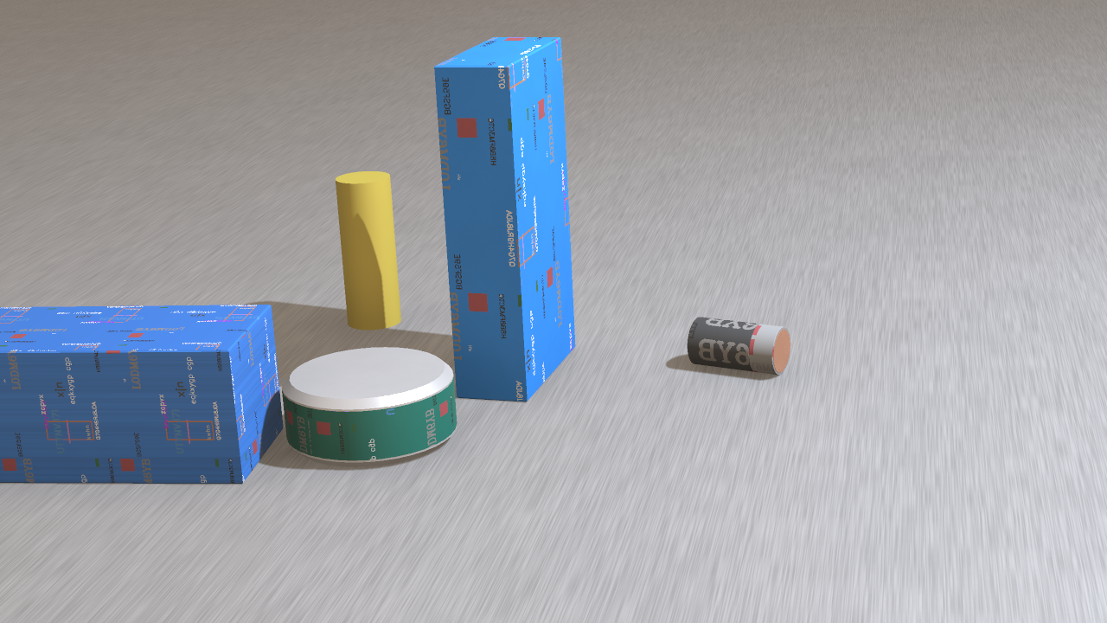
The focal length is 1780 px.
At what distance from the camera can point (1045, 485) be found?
2.615 ft

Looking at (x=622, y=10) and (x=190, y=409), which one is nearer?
(x=190, y=409)

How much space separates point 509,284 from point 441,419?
87 mm

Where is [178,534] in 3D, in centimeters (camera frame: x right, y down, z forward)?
(-16.7, 9.9, 79.2)

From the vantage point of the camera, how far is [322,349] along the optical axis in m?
1.035

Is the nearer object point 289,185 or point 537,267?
point 537,267

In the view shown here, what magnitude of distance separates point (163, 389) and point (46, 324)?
0.085 meters

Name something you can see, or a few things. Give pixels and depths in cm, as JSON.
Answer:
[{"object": "battery", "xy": [739, 345], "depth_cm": 95.0}, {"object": "can", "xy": [369, 407], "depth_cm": 84.5}]

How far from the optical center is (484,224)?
0.909m

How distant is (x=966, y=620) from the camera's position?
0.679 metres

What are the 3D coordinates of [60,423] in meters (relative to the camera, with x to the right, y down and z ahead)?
(-0.234, 0.053, 0.846)

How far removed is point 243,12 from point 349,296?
1531 millimetres

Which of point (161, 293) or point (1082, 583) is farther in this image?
point (161, 293)

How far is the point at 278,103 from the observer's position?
180.7cm

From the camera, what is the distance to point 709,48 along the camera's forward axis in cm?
201.1

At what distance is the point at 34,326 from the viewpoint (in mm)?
874

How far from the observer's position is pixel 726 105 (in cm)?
168.0

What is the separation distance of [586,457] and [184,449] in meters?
0.191
